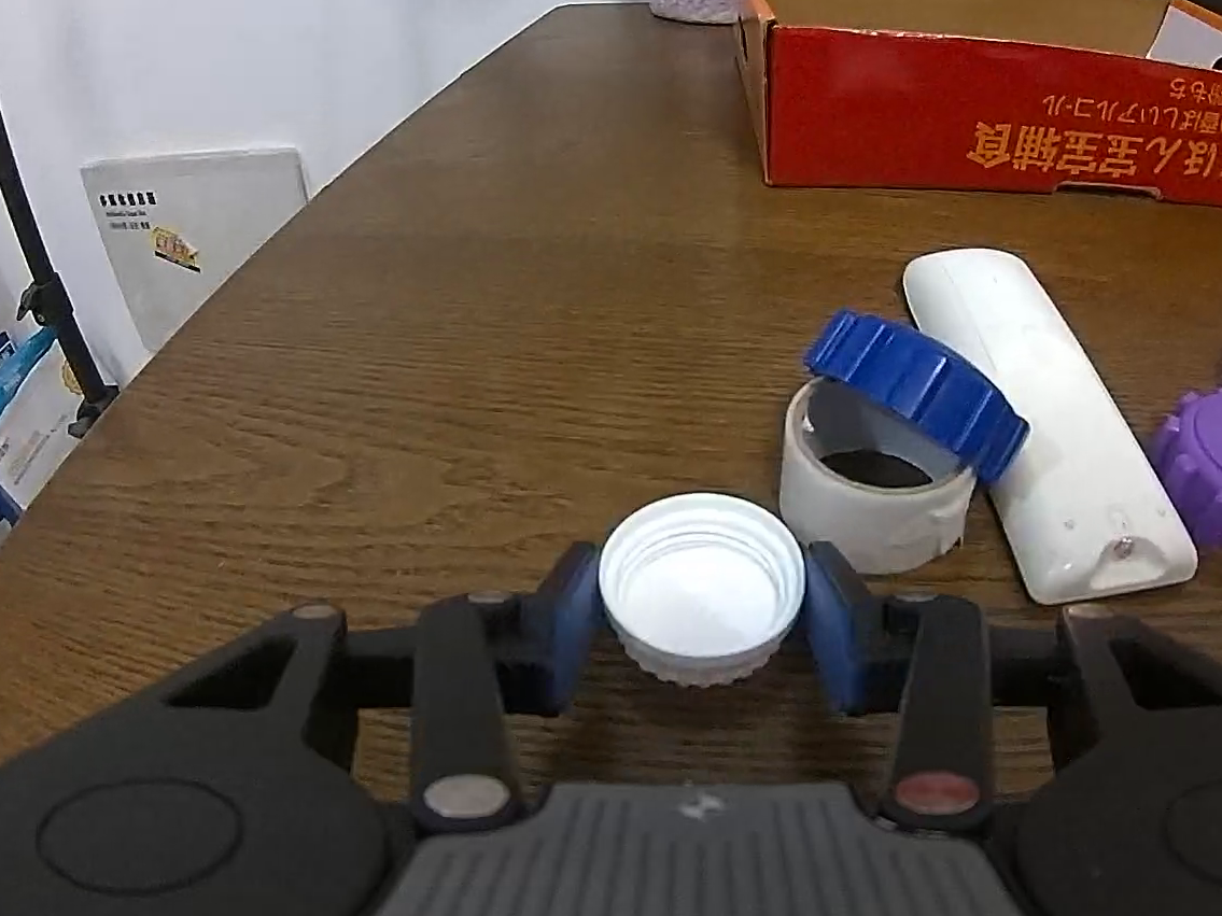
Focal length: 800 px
(1) To be placed on the blue cap at (898, 367), does the cardboard box at (898, 75) have to go down or up in the frame?
Solution: down
(2) in this photo, which way does the blue cap at (898, 367) have to slide to end up at the white bottle cap at (700, 576): right or left?
Solution: left
(3) From the viewpoint of the camera, is the white bottle cap at (700, 576) to the right or left of the cardboard box at (898, 75)?
Solution: left
(4) Considering only the vertical axis of the image, is the cardboard box at (898, 75) down or up from the white bottle cap at (700, 576)?
Solution: up
(5) The cardboard box at (898, 75) doesn't move, so does the blue cap at (898, 367) have to travel farther from the camera or closer to the camera to get to it?
Solution: farther
